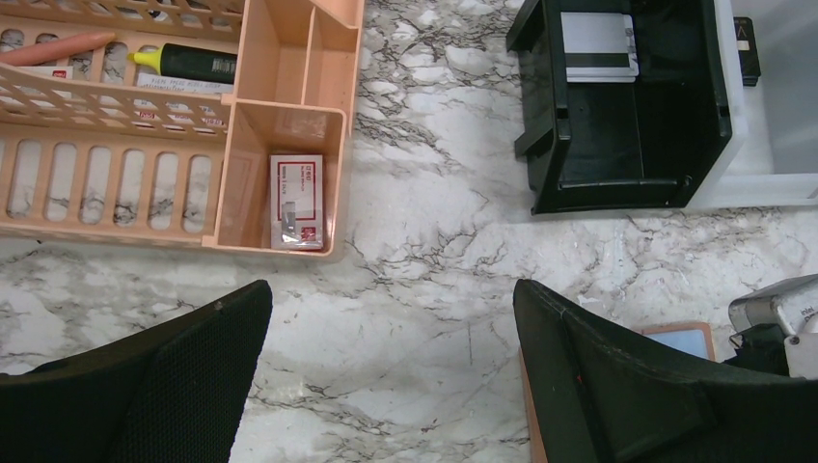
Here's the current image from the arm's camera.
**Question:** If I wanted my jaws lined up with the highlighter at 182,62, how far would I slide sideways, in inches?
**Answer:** Something like 6.2 in left.

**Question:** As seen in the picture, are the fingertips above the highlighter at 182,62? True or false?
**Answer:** False.

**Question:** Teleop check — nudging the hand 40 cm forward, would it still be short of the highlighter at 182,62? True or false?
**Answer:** false

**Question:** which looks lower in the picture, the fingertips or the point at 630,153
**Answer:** The fingertips are lower in the picture.

